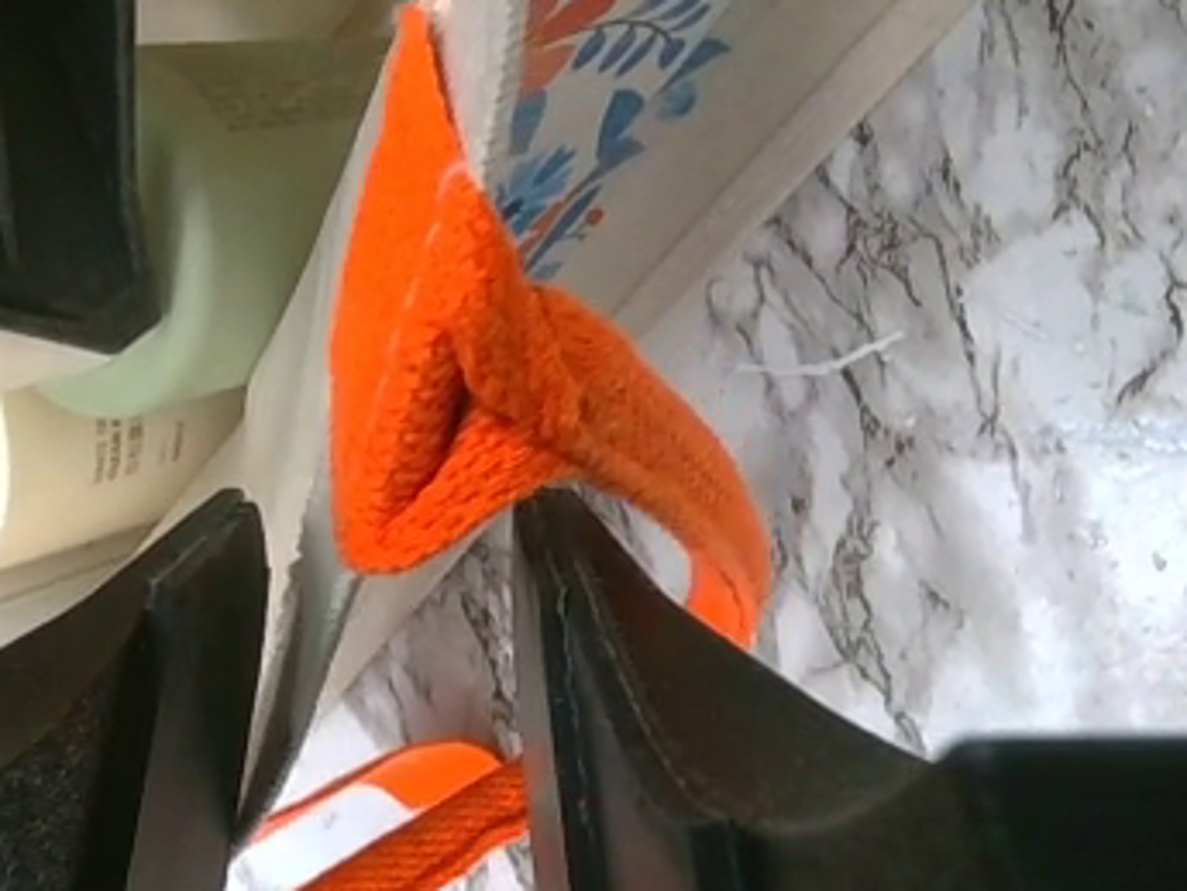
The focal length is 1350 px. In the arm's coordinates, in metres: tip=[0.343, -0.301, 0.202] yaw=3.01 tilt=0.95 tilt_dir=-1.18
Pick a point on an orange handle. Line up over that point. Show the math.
Orange handle: pixel (459, 369)
Going straight down, the gripper lands at: (882, 369)
Offset right in the picture: about 0.026 m (as if seen from straight overhead; perspective puts the point's pixel left of the landing spot)
Offset up in the picture: about 0.020 m
Picture right, in the arm's axes = (cos(yaw), sin(yaw)) = (cos(3.01), sin(3.01)) = (-0.991, 0.131)
Picture up, in the arm's axes = (-sin(yaw), cos(yaw)) = (-0.131, -0.991)
Move = offset right * picture right + offset up * picture up = 0.026 * (-0.991, 0.131) + 0.020 * (-0.131, -0.991) = (-0.028, -0.016) m
Goal = tip + move = (0.343, -0.301) + (-0.028, -0.016) = (0.315, -0.317) m
Length of the move = sqrt((-0.028)^2 + (-0.016)^2) = 0.032 m
Lined up before moving (within 0.02 m)? 0.032 >= 0.02, so no
